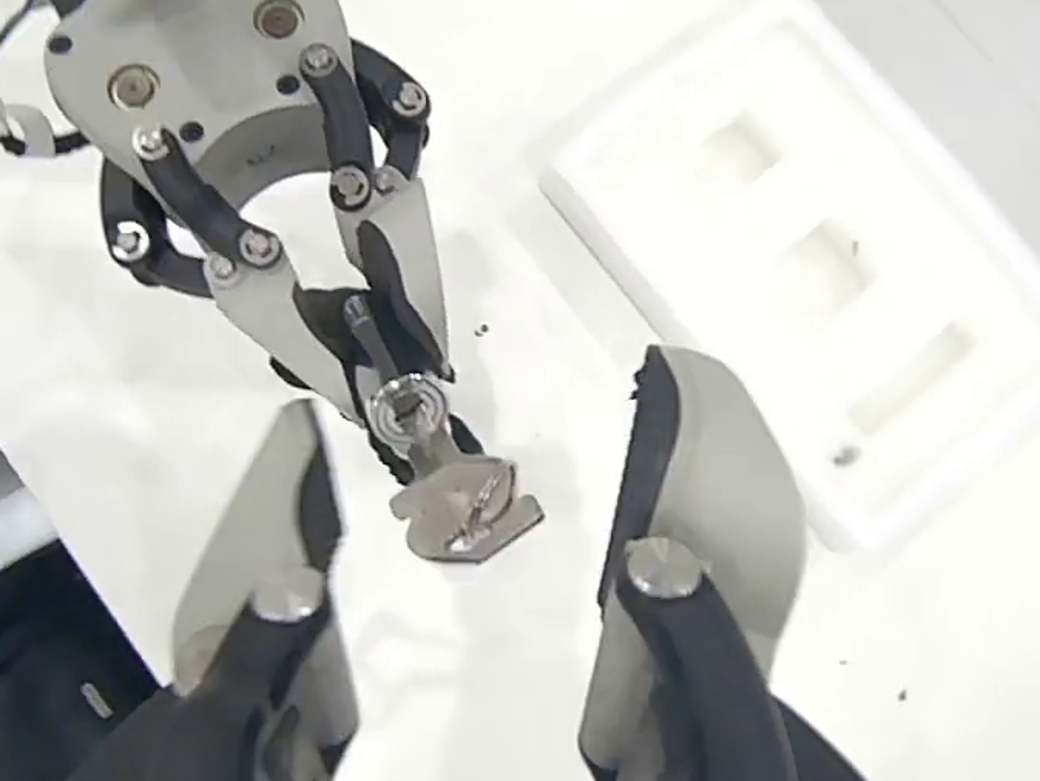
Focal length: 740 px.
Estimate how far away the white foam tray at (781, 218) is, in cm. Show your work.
Real size ≈ 31.3 cm
Edges: (660, 67), (985, 468)
Size in pixels = √((985 - 660)² + (468 - 67)²) = 516 px
Depth = focal length · real size / size in pixels = 740 · 31.3 / 516 = 44.9 cm
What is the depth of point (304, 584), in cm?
8.9
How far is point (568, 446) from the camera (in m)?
0.464
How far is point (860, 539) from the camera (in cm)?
41.5
